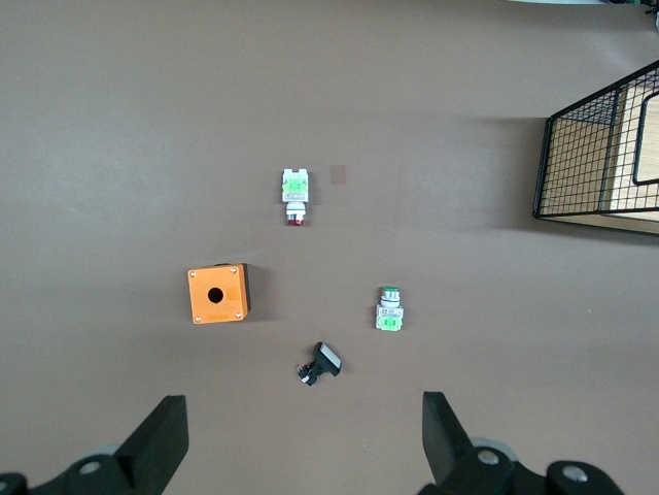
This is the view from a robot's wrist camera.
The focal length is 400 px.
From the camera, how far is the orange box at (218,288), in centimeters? About 56.4cm
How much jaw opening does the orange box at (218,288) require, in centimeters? About 8.0cm
